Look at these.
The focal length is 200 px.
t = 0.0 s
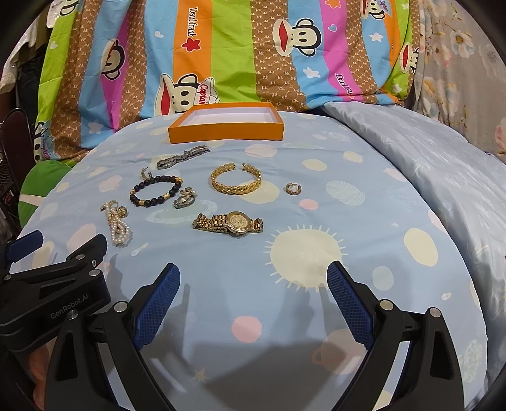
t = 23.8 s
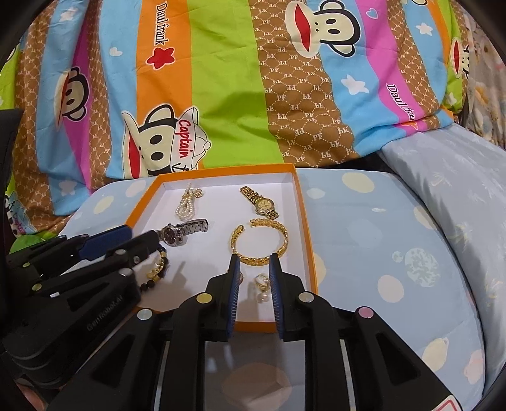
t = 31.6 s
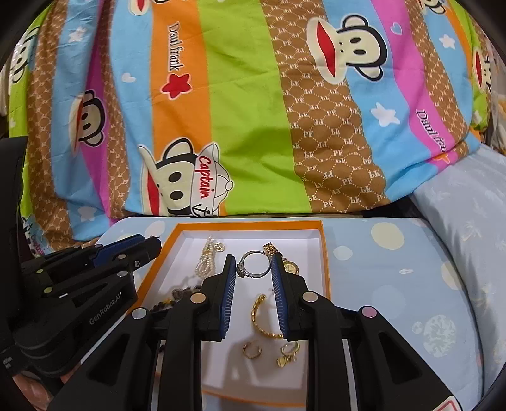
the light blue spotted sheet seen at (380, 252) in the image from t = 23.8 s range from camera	6.7 inches
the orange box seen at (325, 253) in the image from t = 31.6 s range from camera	7.8 inches
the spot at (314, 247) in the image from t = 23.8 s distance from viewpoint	7.4 inches
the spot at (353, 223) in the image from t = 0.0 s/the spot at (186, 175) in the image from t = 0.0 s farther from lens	The spot at (186, 175) in the image from t = 0.0 s
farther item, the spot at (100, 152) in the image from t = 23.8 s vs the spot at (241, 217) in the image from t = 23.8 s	The spot at (100, 152) in the image from t = 23.8 s
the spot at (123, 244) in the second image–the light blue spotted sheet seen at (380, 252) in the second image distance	8.9 inches
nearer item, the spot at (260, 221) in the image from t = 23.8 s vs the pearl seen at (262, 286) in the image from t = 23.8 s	The pearl seen at (262, 286) in the image from t = 23.8 s
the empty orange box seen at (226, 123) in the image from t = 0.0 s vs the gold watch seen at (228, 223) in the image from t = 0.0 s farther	The empty orange box
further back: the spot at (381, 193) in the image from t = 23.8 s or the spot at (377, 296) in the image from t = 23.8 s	The spot at (381, 193) in the image from t = 23.8 s
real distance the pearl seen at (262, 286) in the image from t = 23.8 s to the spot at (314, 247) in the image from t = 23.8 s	2.5 inches
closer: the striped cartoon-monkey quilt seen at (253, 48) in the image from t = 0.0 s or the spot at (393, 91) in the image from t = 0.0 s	The striped cartoon-monkey quilt seen at (253, 48) in the image from t = 0.0 s
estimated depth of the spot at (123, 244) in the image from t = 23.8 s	4.4 inches
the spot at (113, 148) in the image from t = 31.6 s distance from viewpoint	16.8 inches
